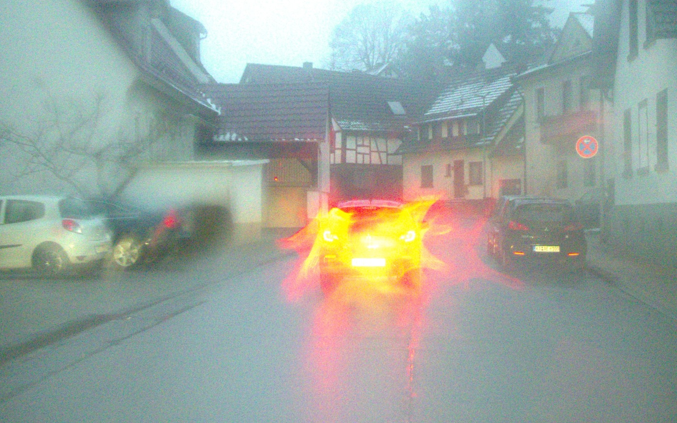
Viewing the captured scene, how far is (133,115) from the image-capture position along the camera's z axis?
111 ft

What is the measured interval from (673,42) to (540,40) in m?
8.08

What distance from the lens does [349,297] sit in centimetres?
1861

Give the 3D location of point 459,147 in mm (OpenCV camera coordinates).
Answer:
(7455, -3927, 74958)

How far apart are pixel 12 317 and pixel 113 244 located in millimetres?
7316

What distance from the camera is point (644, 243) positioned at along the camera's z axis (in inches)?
1141

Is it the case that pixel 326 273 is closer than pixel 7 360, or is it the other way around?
pixel 7 360

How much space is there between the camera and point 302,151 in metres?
50.3

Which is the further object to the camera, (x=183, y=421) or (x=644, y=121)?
(x=644, y=121)

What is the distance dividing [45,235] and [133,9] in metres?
16.0

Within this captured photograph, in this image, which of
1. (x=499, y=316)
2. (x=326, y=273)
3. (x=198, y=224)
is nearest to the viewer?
(x=499, y=316)

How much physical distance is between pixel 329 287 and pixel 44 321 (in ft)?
19.6

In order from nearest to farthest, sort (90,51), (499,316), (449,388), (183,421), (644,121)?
(183,421), (449,388), (499,316), (644,121), (90,51)

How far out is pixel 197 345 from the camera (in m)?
12.1

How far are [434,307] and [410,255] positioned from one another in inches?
34.4

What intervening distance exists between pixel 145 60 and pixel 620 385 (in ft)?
83.6

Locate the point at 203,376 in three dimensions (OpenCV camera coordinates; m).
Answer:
(-1.11, 1.34, 10.00)

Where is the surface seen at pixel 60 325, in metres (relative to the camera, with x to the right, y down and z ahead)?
(-3.01, 1.22, 13.21)

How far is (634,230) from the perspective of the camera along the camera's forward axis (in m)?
30.6

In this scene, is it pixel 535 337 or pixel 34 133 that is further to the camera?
pixel 34 133

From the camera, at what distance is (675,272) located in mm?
23115

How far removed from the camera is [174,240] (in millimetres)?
23593

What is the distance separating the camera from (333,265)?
18760 mm
